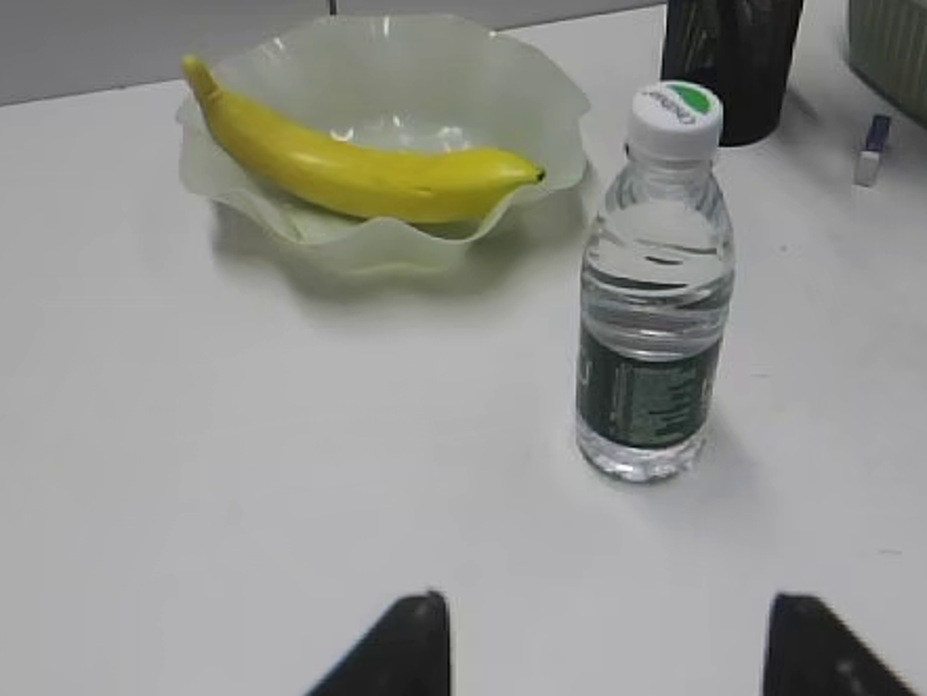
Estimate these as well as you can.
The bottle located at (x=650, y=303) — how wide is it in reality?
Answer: 5.7 cm
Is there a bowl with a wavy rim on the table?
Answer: Yes, there is a pale bowl with a wavy rim on the table.
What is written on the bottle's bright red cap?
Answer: The bottle's cap isn't red; it is white with a green mark and some small lettering.
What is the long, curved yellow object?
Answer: A banana
